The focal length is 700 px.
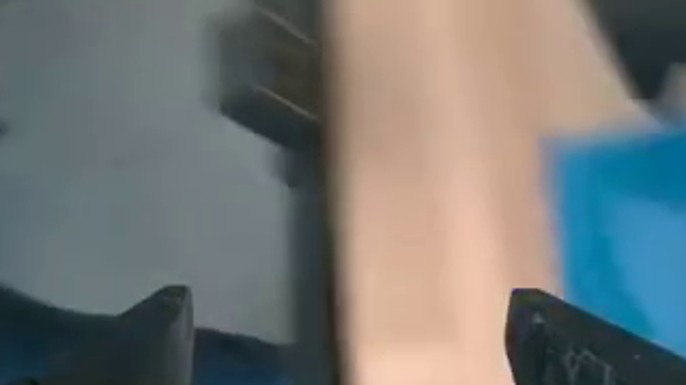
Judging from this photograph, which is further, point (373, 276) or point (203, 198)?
point (203, 198)

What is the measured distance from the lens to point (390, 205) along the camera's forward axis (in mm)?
303

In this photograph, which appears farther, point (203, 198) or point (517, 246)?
point (203, 198)

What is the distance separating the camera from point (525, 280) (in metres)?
0.264

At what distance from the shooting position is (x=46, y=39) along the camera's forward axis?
1.951 metres

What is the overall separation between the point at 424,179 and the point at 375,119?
0.041 meters

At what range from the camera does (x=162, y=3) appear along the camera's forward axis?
1.733 metres

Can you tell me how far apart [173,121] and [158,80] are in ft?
0.455

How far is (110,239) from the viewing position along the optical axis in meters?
1.566

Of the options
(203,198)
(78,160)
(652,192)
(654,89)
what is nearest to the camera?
(654,89)

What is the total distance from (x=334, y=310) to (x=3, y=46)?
211.4cm

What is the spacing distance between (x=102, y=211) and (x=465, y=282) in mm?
1476

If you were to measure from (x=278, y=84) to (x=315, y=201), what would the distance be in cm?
5.4

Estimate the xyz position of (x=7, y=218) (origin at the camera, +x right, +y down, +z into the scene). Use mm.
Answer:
(-900, 69, 1793)

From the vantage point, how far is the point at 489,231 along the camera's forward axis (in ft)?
0.912

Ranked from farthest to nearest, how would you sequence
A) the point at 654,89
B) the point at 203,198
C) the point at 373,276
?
the point at 203,198 > the point at 373,276 > the point at 654,89

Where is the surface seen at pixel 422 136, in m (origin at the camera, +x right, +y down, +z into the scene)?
(0.034, -0.024, 0.306)

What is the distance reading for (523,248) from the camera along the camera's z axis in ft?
0.882

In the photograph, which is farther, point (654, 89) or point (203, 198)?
point (203, 198)

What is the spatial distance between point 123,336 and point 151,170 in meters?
1.548

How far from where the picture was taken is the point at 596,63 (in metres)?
0.279

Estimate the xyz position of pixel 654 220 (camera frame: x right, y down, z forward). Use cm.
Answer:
(10.7, 1.0, 25.0)

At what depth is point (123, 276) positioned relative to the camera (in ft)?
4.960
